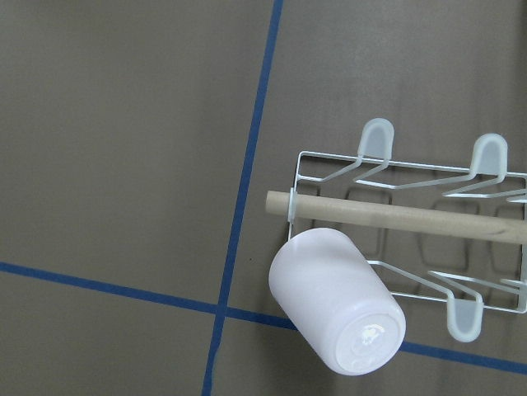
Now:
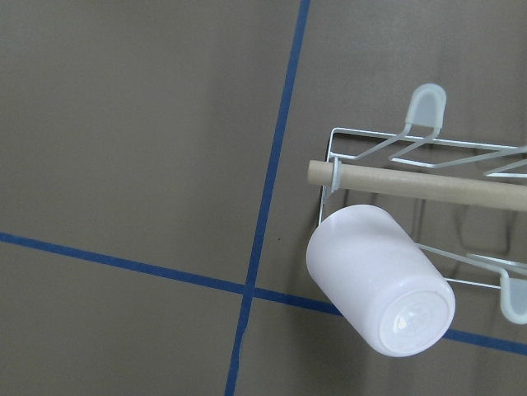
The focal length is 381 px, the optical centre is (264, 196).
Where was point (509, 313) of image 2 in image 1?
[455, 332]
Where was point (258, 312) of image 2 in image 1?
[230, 332]
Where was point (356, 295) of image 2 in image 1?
[314, 318]
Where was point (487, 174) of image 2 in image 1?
[446, 194]
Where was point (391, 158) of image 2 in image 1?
[356, 180]
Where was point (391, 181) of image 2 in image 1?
[343, 210]
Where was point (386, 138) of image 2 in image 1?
[351, 160]
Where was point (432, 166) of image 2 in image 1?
[394, 187]
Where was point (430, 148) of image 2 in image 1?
[393, 170]
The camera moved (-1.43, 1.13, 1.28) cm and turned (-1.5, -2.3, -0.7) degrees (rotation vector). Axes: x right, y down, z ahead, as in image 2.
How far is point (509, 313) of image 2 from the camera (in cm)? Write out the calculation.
In image 1: (455, 332)
Lens distortion: small
With the camera's turn undone = (455, 332) rotated by (1.5, 2.3, 0.7) degrees = (471, 326)
Disparity in x = 471 - 509 = -38 px
Pixels from centre = 471 - 264 = 207 px
Depth = (focal length · move right - pixels from centre · move ahead) / disparity = (381 · (-1.43) - 207 · 1.28) / (-38) = (-544.83 - 264.96) / (-38) = -809.79 / (-38) = 21.3 cm
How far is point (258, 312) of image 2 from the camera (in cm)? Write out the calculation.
In image 1: (230, 332)
Lens distortion: small
With the camera's turn undone = (230, 332) rotated by (1.5, 2.3, 0.7) degrees = (244, 320)
Disparity in x = 244 - 258 = -14 px
Pixels from centre = 244 - 264 = -20 px
Depth = (focal length · move right - pixels from centre · move ahead) / disparity = (381 · (-1.43) - (-20) · 1.28) / (-14) = (-544.83 - (-25.6)) / (-14) = -519.23 / (-14) = 37.1 cm
